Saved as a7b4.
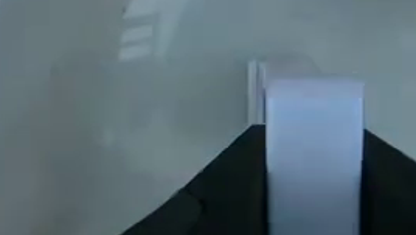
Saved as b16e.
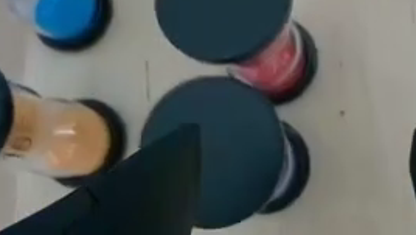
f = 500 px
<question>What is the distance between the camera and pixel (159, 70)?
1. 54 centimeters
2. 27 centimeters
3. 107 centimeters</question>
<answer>2</answer>
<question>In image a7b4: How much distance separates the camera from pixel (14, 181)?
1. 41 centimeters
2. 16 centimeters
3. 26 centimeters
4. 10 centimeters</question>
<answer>2</answer>
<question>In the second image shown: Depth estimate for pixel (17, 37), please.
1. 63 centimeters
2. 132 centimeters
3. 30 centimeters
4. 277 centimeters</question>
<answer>3</answer>
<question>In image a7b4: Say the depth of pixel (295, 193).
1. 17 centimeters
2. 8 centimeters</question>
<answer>2</answer>
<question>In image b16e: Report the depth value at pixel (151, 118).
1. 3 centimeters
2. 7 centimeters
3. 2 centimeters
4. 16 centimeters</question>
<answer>4</answer>
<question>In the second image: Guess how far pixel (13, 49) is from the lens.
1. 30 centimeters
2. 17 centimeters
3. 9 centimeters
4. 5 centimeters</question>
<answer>1</answer>
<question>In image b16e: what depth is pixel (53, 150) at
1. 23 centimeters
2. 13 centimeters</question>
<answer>1</answer>
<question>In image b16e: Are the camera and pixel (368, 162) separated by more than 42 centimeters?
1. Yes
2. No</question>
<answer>2</answer>
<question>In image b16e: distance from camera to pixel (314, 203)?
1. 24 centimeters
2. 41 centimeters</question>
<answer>1</answer>
